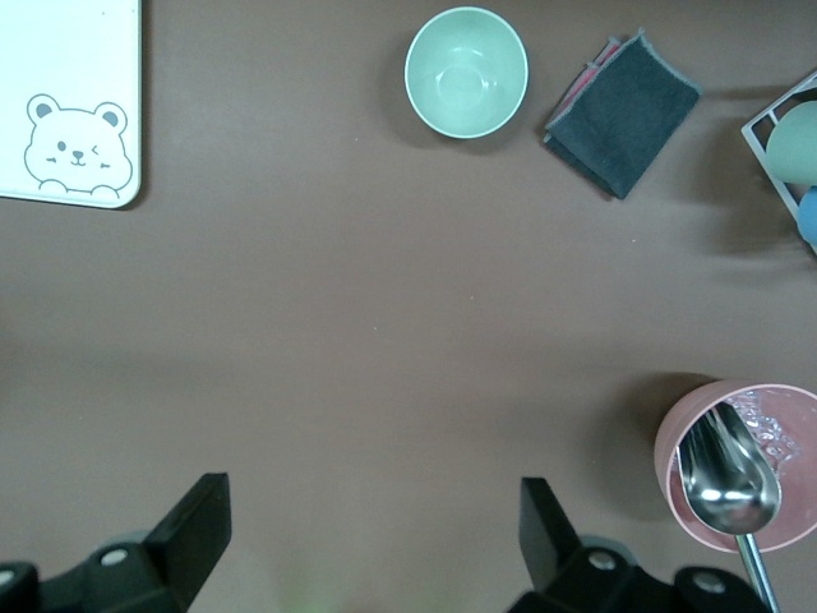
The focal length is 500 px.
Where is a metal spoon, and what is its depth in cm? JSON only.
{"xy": [733, 492], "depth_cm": 53.5}
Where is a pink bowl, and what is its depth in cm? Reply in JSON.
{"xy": [793, 405], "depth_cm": 54.1}
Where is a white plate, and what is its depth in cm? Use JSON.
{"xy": [72, 54], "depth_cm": 51.4}
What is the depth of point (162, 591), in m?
0.091
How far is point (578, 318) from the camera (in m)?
0.571
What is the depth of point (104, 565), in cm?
10.2
